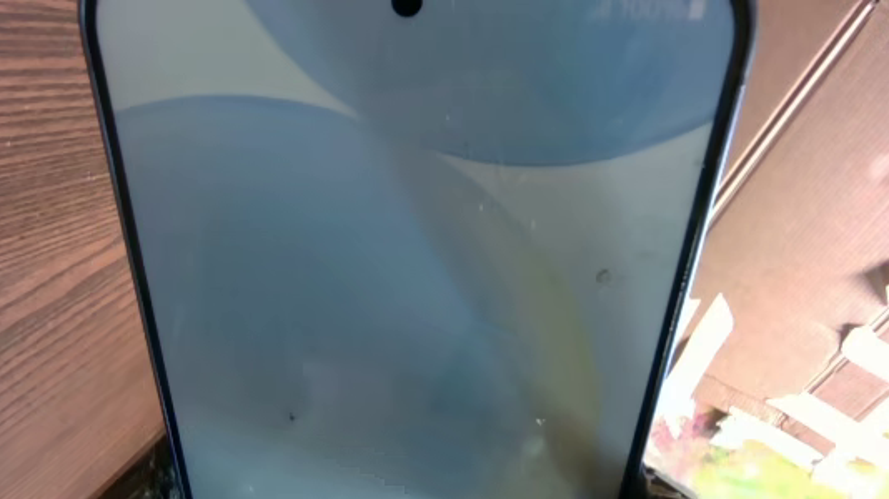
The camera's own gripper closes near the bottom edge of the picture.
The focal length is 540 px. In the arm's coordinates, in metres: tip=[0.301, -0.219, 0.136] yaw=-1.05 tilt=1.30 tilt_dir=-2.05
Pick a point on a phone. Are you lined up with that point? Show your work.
Phone: at (415, 172)
Going straight down, the gripper lands at: (405, 491)
Error right in the image ≈ 0.039 m
Error up in the image ≈ 0.038 m
Image right, in the arm's axes = (cos(yaw), sin(yaw)) = (cos(-1.05), sin(-1.05)) = (0.498, -0.867)
Image up, in the arm's axes = (-sin(yaw), cos(yaw)) = (0.867, 0.498)
Move = error right × image right + error up × image up = 0.039 × (0.498, -0.867) + 0.038 × (0.867, 0.498) = (0.052, -0.015) m
Target = tip + move = (0.301, -0.219) + (0.052, -0.015) = (0.353, -0.234) m
Length of the move = √(0.052² + (-0.015)²) = 0.054 m
Lined up (within 0.02 m)? 0.054 ≥ 0.02, so no
